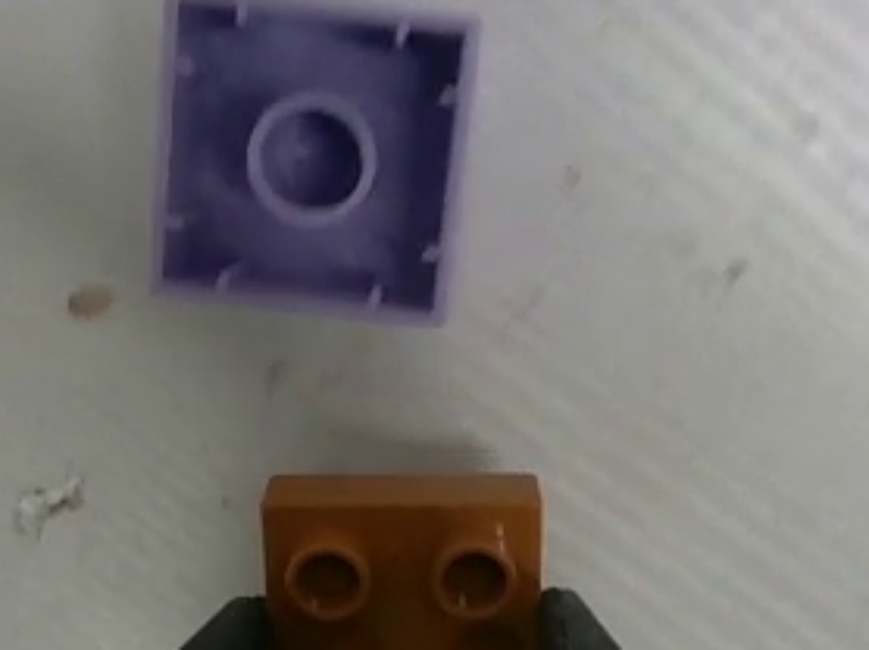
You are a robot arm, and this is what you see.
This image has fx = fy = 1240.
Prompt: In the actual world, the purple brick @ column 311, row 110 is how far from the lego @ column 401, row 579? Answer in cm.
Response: 5 cm.

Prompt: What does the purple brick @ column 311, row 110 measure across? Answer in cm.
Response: 3 cm.

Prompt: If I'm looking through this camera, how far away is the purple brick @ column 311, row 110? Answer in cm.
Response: 13 cm.

